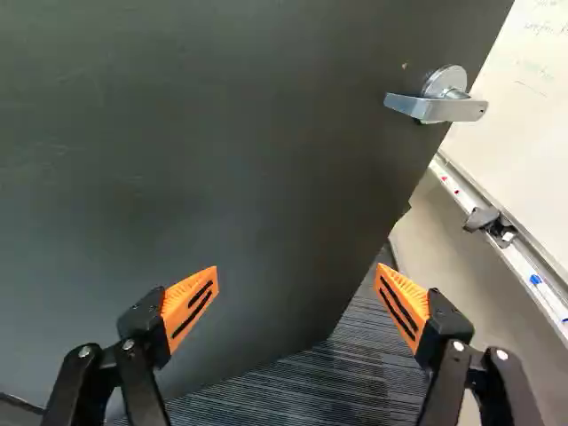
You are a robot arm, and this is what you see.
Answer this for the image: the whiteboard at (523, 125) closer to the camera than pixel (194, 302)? nope
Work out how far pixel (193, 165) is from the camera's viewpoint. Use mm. Estimated at 258 mm.
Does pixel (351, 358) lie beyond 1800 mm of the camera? nope
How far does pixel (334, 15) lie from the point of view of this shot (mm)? Pixel (334, 15) sits about 213 mm away.
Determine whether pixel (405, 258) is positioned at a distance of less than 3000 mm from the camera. yep
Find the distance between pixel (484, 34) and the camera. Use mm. I'd estimate 287 mm.
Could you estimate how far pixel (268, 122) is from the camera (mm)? Pixel (268, 122) sits about 258 mm away.
